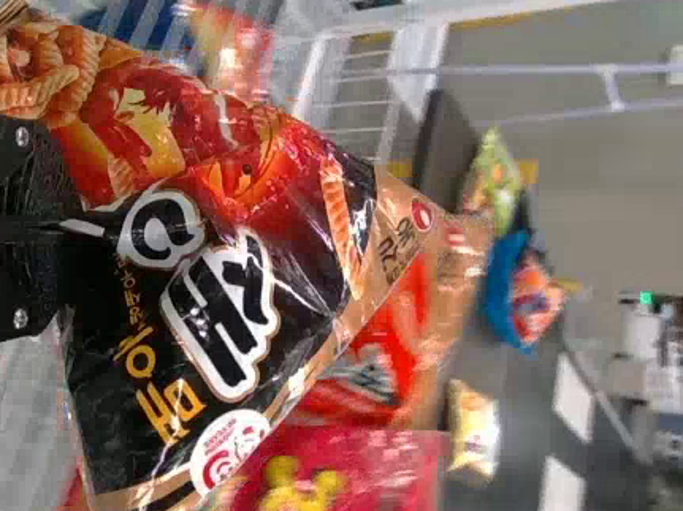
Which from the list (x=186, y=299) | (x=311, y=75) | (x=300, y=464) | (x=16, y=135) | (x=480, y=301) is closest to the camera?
(x=16, y=135)

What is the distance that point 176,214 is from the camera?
0.17 metres

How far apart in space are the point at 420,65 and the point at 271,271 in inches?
69.60

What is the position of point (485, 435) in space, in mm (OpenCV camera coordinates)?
(325, 411, 1470)

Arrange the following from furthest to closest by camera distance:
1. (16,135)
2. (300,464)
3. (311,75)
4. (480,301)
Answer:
1. (480,301)
2. (311,75)
3. (300,464)
4. (16,135)

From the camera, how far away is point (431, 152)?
1.30 m

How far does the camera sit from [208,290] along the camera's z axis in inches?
6.64

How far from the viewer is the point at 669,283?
81.87 inches

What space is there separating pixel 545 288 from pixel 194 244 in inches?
59.26

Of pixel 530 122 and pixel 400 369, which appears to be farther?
pixel 530 122

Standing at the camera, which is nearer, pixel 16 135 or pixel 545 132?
pixel 16 135

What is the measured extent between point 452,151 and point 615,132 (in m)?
0.58

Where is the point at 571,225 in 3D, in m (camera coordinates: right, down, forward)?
(0.667, -0.090, 1.876)

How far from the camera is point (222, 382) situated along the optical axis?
0.17 metres

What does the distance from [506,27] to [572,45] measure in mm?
240

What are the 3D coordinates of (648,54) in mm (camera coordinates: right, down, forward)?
(824, -544, 1711)

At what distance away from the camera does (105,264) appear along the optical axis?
16.7 cm

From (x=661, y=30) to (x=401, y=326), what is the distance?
168.9cm

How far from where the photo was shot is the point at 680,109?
1.62 meters

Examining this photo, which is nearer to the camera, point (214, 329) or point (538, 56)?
point (214, 329)

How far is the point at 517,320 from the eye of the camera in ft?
5.14

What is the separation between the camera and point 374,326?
394 millimetres

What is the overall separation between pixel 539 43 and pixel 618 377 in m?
5.92
